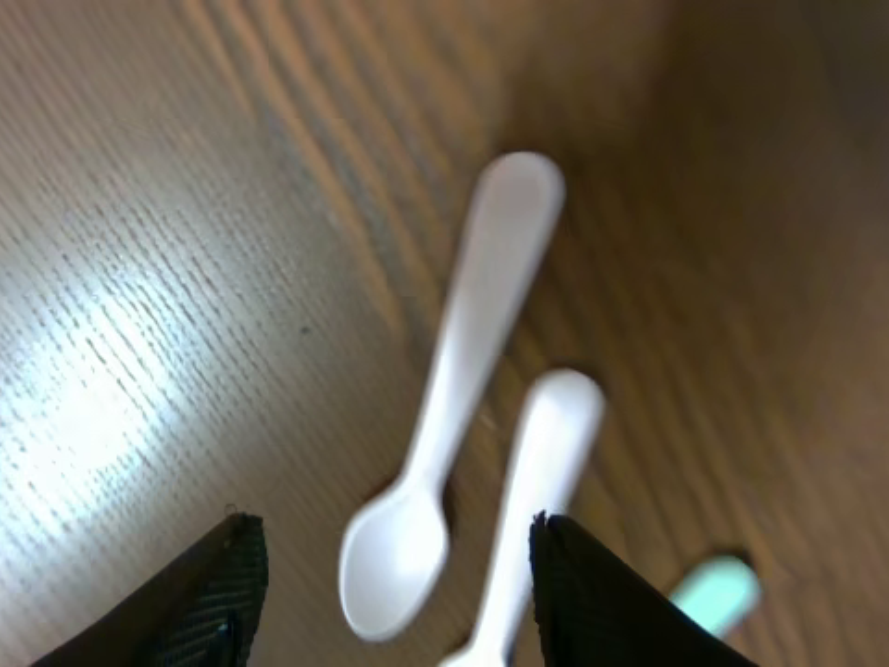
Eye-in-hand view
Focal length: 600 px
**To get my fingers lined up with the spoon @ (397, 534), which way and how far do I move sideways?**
Right by 0.3 centimetres

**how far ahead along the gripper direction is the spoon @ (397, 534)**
8.1 centimetres

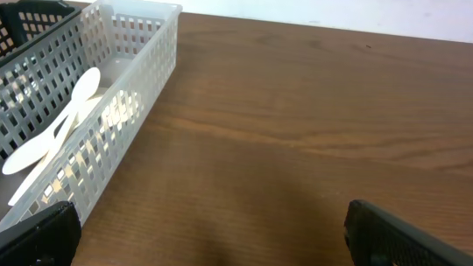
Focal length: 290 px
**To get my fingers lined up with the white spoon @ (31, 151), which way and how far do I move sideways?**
Left by 17.7 centimetres

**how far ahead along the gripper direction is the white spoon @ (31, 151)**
17.1 centimetres

